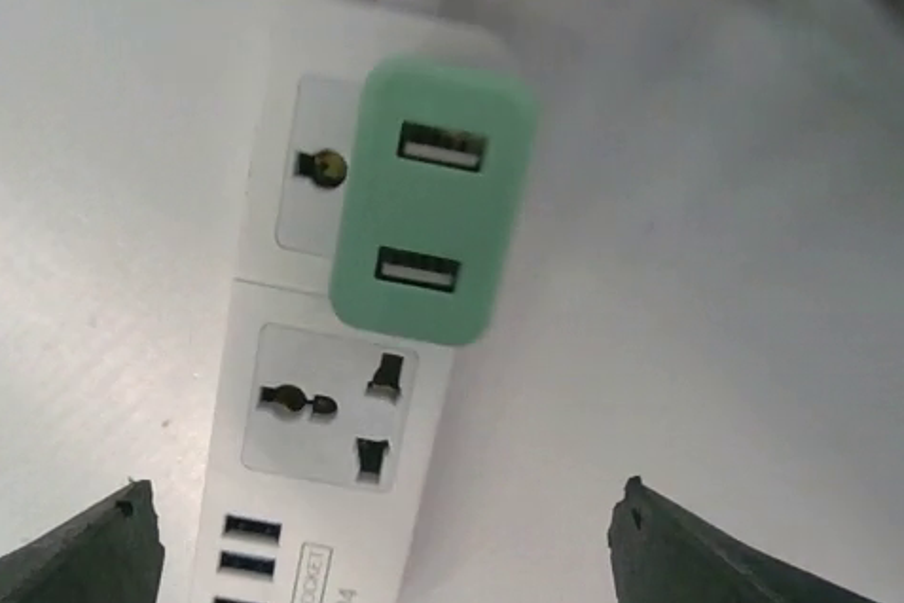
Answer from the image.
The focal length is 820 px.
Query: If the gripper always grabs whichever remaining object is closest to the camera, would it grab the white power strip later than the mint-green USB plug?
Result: yes
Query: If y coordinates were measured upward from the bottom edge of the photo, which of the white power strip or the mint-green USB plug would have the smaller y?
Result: the white power strip
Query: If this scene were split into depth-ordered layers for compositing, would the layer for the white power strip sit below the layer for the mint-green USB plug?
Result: yes
